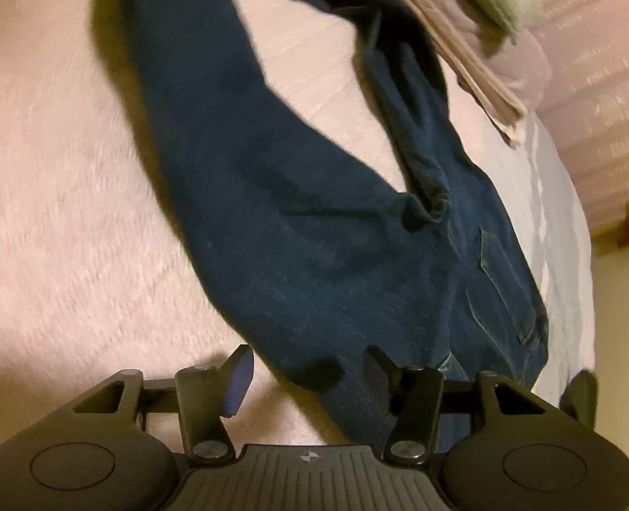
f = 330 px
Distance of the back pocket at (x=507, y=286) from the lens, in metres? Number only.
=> 0.374
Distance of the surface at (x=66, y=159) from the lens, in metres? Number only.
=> 0.131
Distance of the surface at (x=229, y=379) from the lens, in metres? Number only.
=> 0.089
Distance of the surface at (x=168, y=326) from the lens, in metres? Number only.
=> 0.147
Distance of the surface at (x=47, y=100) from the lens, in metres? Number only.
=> 0.129
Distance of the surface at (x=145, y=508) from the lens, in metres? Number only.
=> 0.037
